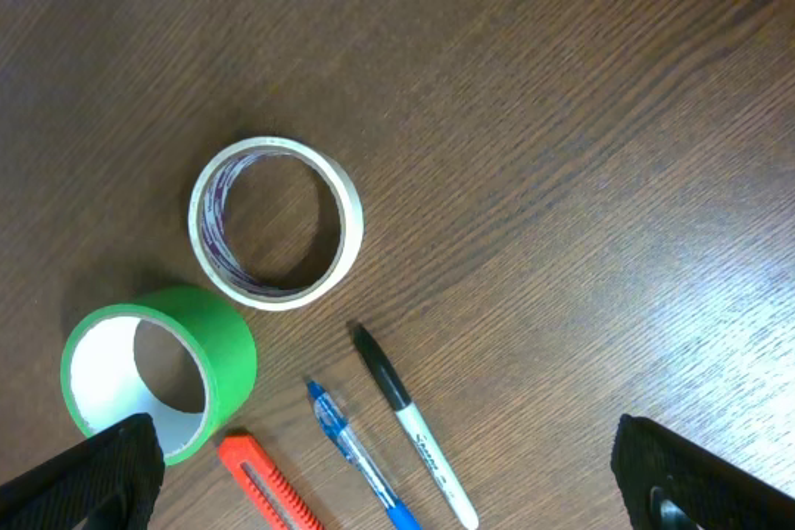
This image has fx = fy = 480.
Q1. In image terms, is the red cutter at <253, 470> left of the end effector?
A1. yes

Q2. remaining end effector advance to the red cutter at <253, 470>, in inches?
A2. 5.5in ahead.

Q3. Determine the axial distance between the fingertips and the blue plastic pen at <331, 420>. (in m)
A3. I'd say 0.144m.

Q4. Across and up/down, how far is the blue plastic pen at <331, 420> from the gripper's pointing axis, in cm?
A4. Go 3.6cm to the left and 12.9cm down.

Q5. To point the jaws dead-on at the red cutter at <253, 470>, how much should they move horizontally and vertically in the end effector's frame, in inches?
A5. The gripper should go 3.4in to the left and 6.5in down.

